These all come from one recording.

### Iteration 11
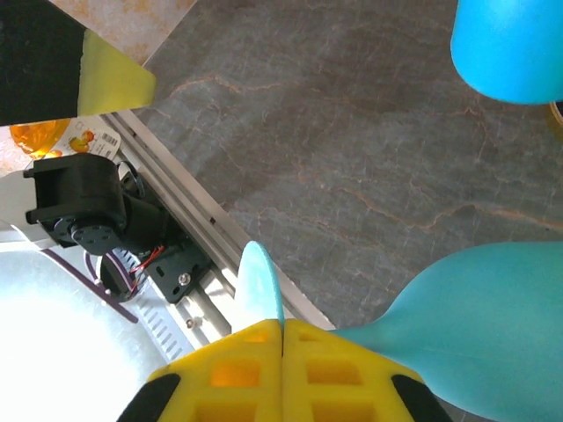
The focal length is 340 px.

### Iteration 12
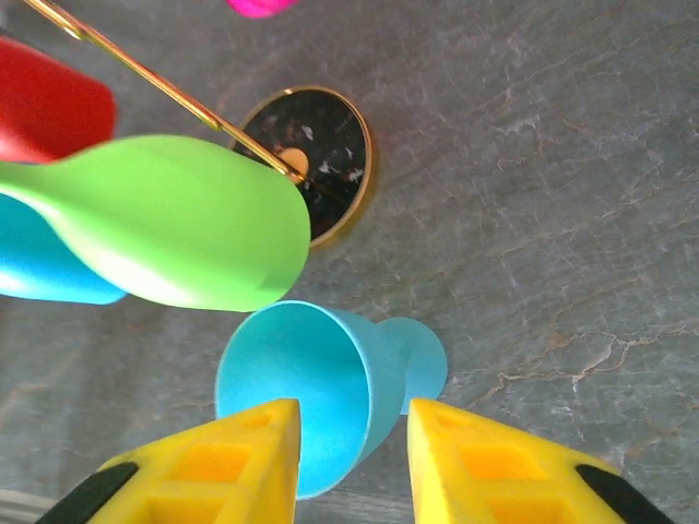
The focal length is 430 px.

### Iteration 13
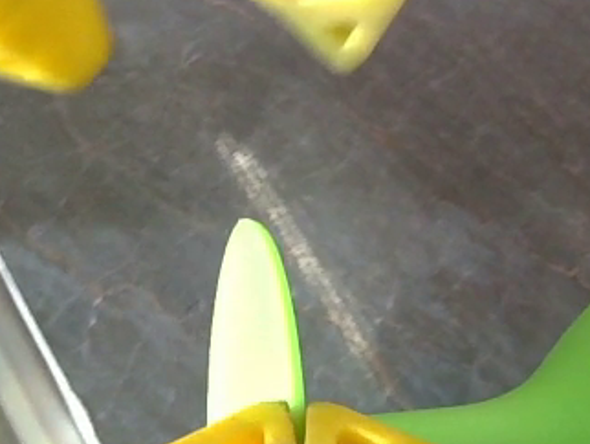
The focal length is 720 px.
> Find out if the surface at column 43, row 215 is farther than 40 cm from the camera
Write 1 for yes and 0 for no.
0
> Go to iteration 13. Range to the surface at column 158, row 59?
Roughly 33.1 cm
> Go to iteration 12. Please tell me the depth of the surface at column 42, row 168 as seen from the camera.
Roughly 14.0 cm
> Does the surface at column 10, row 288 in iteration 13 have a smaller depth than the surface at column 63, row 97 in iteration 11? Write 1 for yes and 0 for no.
0
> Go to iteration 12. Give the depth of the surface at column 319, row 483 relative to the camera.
Roughly 18.3 cm
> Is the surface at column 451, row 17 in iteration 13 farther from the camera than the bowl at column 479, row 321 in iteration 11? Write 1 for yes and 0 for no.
1
